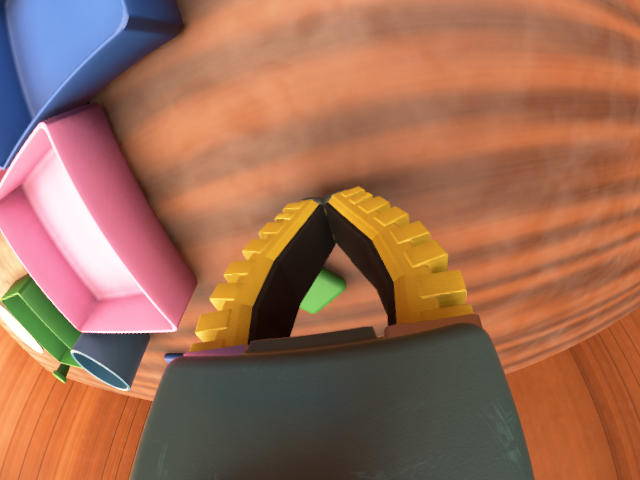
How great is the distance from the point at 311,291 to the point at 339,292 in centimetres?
2.0

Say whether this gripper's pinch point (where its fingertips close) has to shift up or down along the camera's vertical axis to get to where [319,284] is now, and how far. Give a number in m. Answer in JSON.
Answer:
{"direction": "down", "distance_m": 0.041}

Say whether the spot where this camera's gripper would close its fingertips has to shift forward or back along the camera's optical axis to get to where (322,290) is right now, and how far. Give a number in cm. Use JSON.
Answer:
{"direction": "forward", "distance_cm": 4.6}

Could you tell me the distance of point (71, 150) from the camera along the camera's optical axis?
9.6 centimetres

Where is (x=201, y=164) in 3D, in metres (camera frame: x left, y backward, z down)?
(0.070, -0.146, -0.045)

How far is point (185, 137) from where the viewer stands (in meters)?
0.136

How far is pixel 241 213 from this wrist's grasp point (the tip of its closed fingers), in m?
0.061

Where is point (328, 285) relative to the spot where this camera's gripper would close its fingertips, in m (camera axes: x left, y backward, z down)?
(0.000, -0.043, 0.041)

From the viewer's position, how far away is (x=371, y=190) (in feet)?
0.504

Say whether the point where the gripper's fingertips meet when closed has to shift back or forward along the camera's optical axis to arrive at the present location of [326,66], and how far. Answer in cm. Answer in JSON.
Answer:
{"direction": "back", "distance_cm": 2.6}

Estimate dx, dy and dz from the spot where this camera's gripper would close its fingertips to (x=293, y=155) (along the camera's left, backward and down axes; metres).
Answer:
(0.020, -0.003, -0.036)

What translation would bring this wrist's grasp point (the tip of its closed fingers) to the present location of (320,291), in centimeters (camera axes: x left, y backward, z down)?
(0.5, -4.6, 4.6)

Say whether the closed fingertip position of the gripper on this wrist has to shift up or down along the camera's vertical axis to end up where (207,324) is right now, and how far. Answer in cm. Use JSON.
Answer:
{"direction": "down", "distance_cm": 3.8}

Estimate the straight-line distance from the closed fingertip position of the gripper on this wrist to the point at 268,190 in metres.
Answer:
0.043

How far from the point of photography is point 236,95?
12.3 centimetres

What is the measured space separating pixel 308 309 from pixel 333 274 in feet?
0.120

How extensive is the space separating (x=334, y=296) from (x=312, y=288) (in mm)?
18

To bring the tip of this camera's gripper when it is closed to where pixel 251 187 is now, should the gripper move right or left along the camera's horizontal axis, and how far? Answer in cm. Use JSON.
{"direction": "left", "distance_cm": 4.6}

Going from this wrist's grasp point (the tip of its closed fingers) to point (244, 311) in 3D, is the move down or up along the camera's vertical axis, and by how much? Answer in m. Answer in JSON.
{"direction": "down", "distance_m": 0.033}

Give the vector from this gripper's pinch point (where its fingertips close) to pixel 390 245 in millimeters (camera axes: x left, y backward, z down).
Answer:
(-18, 53, 12)
